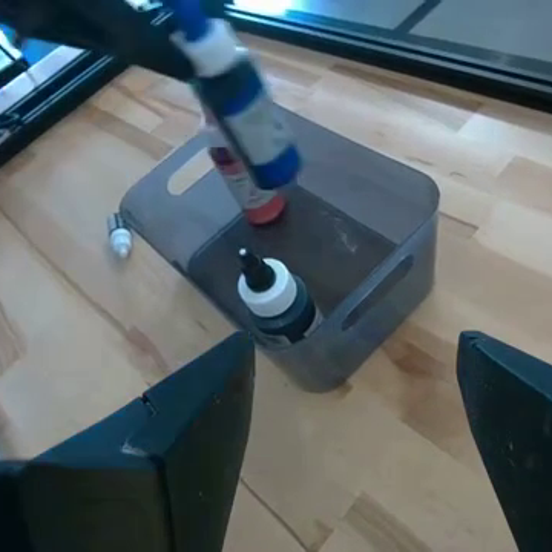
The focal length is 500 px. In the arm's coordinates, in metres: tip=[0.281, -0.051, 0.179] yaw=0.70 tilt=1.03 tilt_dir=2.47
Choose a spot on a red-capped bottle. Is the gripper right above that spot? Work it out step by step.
Red-capped bottle: pixel (266, 206)
Going straight down, the gripper lands at: (460, 520)
Gap right in the image ≈ -0.111 m
Gap up in the image ≈ 0.227 m
Image right, in the arm's axes = (cos(yaw), sin(yaw)) = (cos(0.70), sin(0.70)) = (0.765, 0.644)
Image up, in the arm's axes = (-sin(yaw), cos(yaw)) = (-0.644, 0.765)
Move = gap right × image right + gap up × image up = -0.111 × (0.765, 0.644) + 0.227 × (-0.644, 0.765) = (-0.231, 0.102) m
Target = tip + move = (0.281, -0.051) + (-0.231, 0.102) = (0.050, 0.051) m
Distance to move = √((-0.231)² + 0.102²) = 0.253 m
Lined up (within 0.02 m)? 0.253 ≥ 0.02, so no
